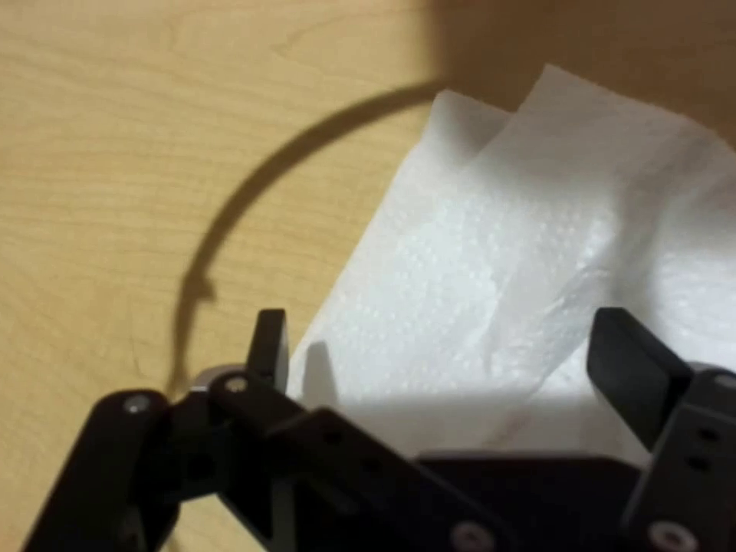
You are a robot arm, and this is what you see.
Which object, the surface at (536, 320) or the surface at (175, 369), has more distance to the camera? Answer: The surface at (175, 369).
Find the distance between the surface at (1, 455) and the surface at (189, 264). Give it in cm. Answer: 15.6 centimeters.
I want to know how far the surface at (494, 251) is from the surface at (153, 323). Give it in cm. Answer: 15.9 centimeters.
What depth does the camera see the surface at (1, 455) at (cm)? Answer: 28.9 centimeters.
